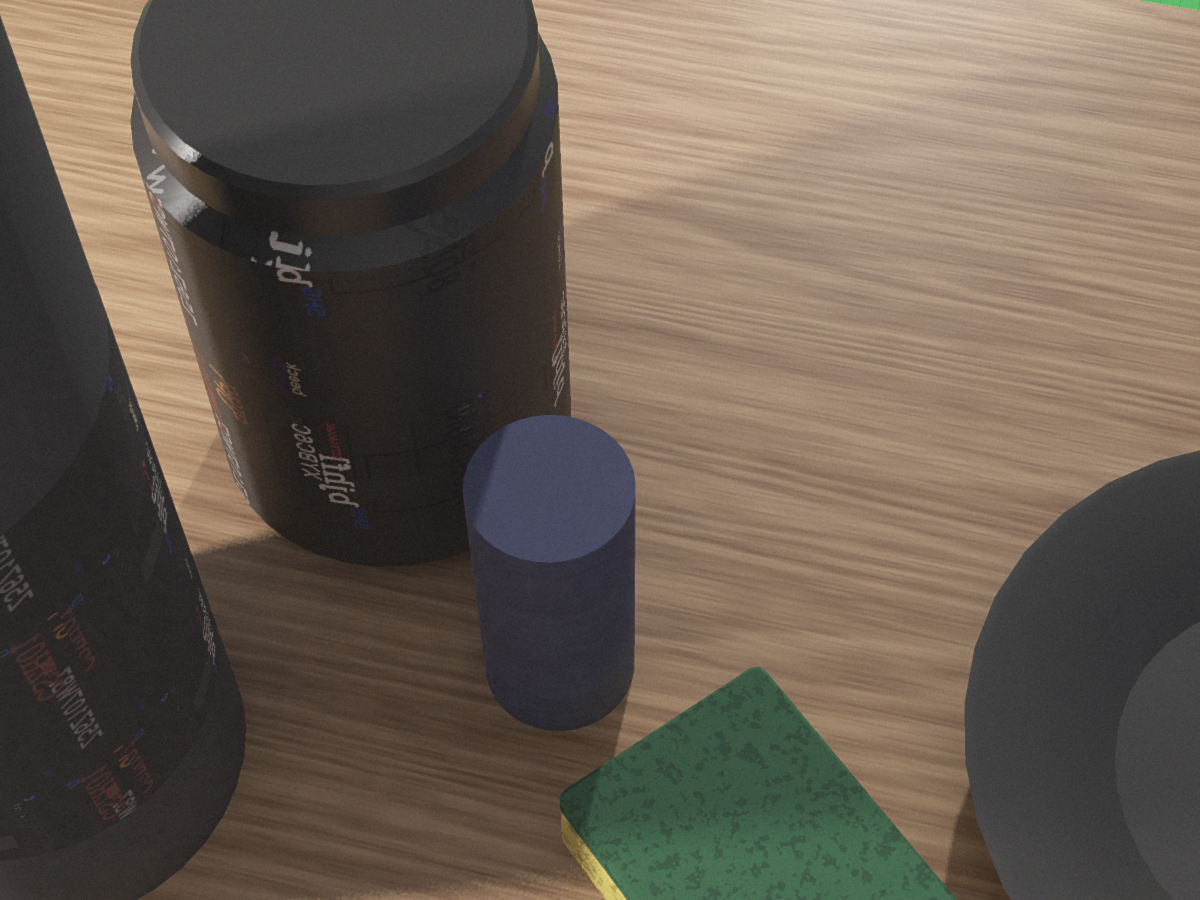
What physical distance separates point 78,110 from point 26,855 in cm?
25.0

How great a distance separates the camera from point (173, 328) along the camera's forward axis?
0.561m

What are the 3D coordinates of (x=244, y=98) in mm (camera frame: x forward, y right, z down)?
(412, -70, -69)

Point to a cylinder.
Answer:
[554, 569]

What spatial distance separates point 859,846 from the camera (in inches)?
17.86

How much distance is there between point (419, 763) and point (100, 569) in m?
0.133

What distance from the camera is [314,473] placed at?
48.1 centimetres

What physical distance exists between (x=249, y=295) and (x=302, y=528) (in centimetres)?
9.6

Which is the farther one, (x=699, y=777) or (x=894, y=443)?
(x=894, y=443)

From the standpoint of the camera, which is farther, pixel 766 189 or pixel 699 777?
pixel 766 189

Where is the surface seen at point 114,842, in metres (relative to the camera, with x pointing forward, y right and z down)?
(0.448, -0.104, 0.084)

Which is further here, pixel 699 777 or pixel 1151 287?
pixel 1151 287

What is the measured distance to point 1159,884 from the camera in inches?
18.49

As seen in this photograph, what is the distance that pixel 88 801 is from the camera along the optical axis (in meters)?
0.429

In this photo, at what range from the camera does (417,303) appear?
42.8cm

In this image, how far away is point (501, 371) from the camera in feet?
1.525

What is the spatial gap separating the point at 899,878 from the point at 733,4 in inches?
11.26

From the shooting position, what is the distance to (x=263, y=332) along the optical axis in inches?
17.20
